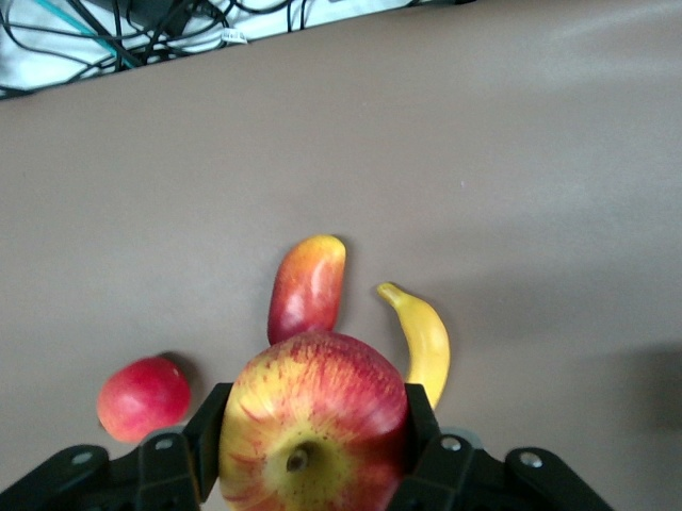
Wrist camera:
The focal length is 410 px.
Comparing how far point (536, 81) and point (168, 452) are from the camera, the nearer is point (168, 452).
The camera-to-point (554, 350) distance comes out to 41 cm.
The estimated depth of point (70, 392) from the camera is 44 cm.
